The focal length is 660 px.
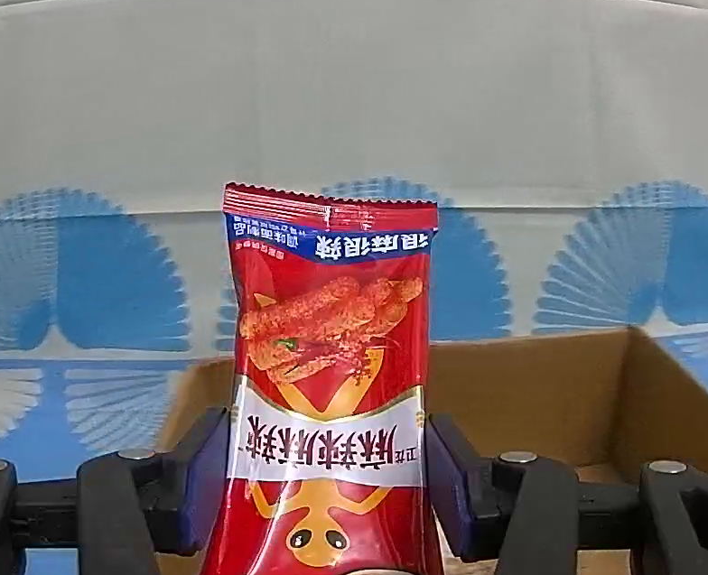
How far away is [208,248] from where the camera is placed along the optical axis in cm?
61.7

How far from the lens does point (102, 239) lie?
60.7 cm

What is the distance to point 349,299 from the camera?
0.161 metres

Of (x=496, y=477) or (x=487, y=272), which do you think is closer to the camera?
(x=496, y=477)

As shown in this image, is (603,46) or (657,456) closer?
(657,456)

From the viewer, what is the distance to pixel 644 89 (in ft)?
2.070

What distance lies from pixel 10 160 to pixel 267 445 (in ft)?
1.872

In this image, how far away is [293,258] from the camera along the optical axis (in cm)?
16.4

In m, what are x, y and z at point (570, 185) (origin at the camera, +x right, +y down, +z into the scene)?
(0.213, -0.099, 0.639)

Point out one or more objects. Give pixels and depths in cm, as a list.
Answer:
- red spicy-stick bag (326, 384): 15.0 cm
- cardboard box (680, 412): 34.9 cm

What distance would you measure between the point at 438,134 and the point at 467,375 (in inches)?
11.39

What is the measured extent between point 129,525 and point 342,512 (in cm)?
6.2

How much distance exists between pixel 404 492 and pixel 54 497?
73mm

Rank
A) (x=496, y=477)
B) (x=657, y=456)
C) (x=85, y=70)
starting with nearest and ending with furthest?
(x=496, y=477) < (x=657, y=456) < (x=85, y=70)

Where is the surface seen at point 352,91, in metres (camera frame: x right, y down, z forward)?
(-0.001, -0.181, 0.611)

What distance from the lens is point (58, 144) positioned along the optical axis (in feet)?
1.944

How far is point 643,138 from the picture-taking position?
63.7cm

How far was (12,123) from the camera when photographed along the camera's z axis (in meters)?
0.585
